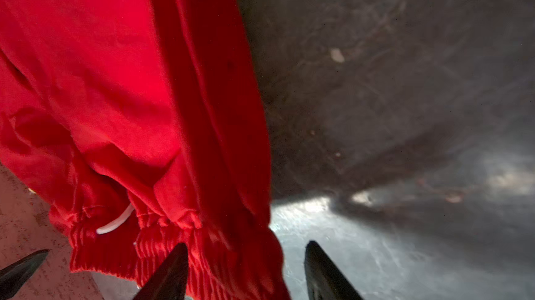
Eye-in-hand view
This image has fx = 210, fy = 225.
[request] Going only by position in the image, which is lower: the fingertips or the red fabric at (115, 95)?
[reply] the fingertips
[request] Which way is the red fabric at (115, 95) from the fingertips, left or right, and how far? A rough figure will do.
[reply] 96 mm left
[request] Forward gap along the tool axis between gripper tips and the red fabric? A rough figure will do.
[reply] 93 mm
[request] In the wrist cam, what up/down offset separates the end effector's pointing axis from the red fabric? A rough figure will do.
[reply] 43 mm up
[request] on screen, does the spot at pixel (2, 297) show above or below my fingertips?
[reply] below
